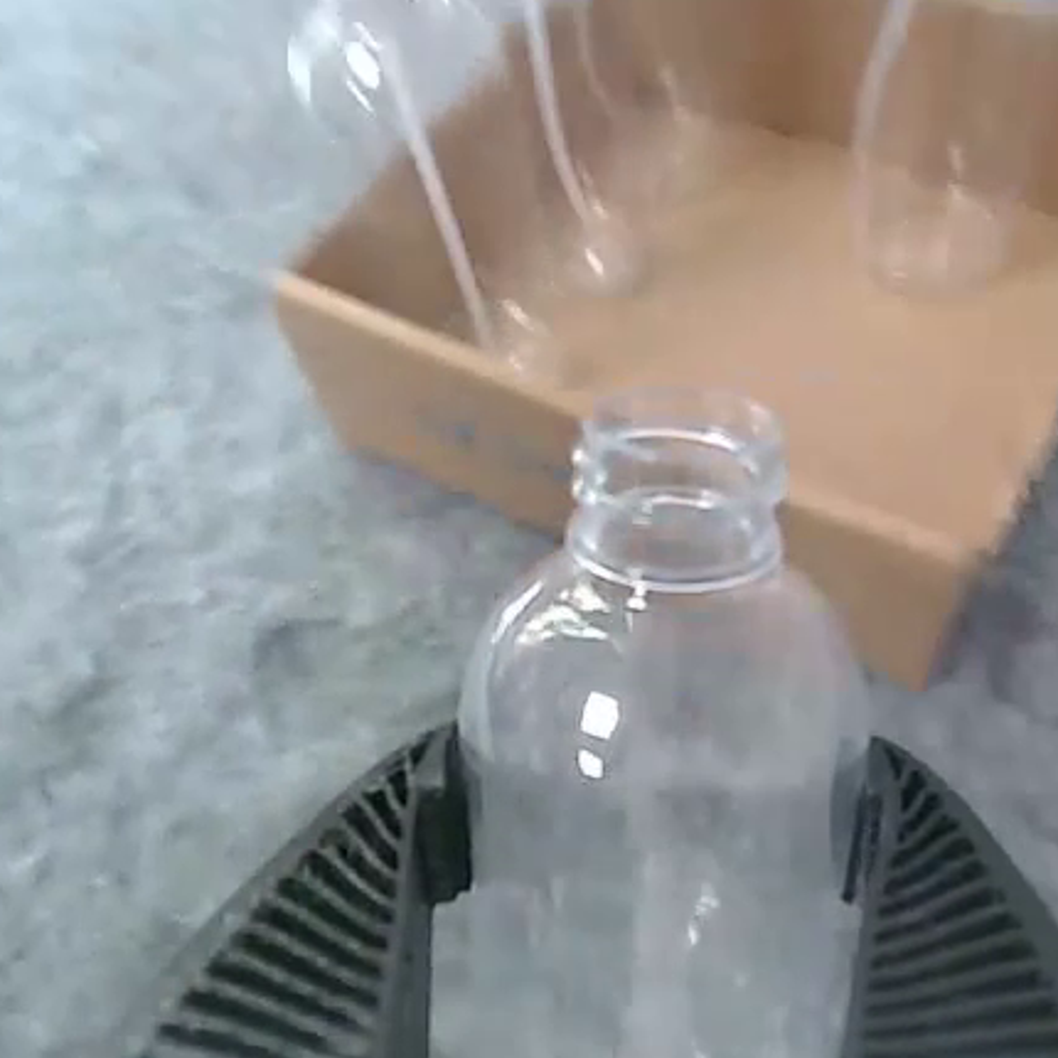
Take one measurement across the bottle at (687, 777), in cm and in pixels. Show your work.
Real size ≈ 4.2 cm
Edge pixels: (472, 775), (851, 780)
Apparent size = sqrt((851 - 472)^2 + (780 - 775)^2) = 379 px
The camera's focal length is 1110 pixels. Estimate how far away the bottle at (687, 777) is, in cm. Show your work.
Distance from the camera = focal length * real size / apparent size = 1110 * 4.2 / 379 = 12.3 cm
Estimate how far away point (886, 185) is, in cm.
32.4
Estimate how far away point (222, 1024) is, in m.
0.085
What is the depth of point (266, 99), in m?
0.397
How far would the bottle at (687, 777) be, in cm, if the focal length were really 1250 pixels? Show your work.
Distance from the camera = focal length * real size / apparent size = 1250 * 4.2 / 379 = 13.9 cm
